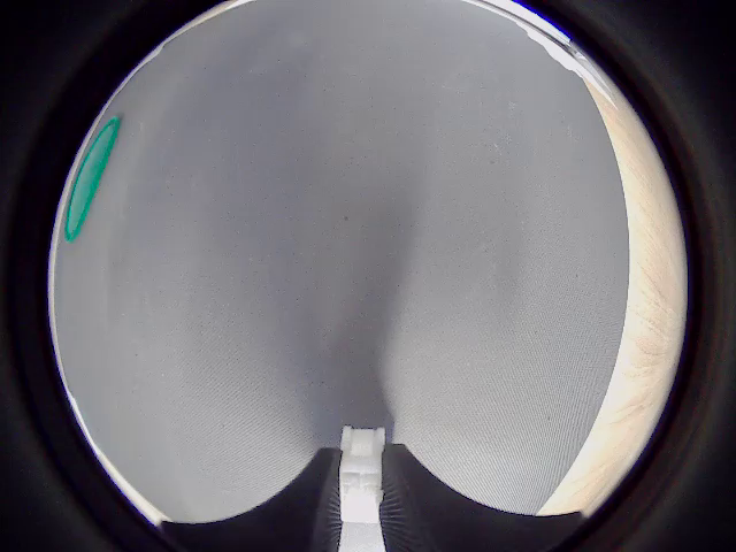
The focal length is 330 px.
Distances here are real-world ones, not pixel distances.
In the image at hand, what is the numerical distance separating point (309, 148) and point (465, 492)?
0.409 ft

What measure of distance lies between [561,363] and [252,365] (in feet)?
0.319

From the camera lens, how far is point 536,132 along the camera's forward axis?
8.6 cm

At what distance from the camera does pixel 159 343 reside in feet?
0.267

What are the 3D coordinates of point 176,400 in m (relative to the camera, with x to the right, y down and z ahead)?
(-0.067, 0.040, 0.082)

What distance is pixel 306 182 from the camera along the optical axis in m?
0.083

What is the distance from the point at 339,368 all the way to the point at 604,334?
0.098 m

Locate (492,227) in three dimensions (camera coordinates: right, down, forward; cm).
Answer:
(3.4, -1.6, 8.5)

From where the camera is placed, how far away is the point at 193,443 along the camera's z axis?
0.269 ft

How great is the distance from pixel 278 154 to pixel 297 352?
0.055 m

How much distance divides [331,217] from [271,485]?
0.090 meters

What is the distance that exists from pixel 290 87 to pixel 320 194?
4.3 cm

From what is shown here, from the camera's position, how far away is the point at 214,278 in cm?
8.2

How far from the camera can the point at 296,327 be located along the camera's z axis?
83 millimetres

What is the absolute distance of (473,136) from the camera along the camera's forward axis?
0.278ft

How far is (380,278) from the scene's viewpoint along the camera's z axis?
0.084 meters

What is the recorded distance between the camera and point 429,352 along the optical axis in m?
0.084

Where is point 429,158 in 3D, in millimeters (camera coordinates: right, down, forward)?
(16, -36, 84)
